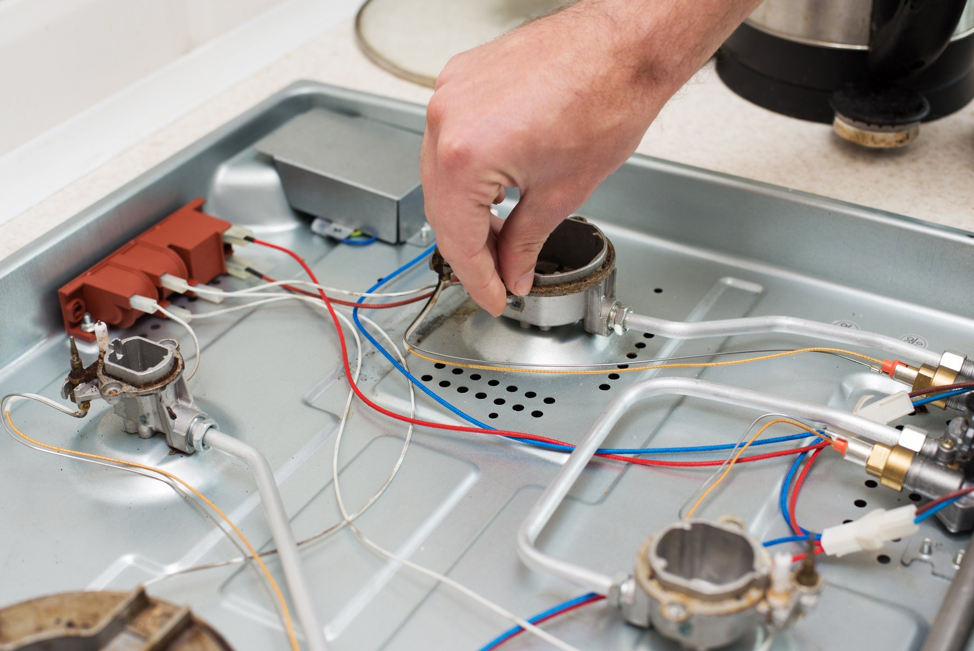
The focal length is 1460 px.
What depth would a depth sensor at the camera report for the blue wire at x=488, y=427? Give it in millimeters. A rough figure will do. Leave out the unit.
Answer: 800
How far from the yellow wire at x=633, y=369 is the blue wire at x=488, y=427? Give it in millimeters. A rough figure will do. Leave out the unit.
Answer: 95
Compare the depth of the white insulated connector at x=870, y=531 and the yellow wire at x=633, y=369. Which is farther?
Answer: yellow wire
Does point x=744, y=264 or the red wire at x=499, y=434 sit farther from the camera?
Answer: point x=744, y=264
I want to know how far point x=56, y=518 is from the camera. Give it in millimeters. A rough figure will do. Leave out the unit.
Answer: 752
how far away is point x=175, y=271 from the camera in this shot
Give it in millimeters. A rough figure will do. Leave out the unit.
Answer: 889
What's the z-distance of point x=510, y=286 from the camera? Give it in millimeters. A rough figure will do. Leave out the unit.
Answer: 799
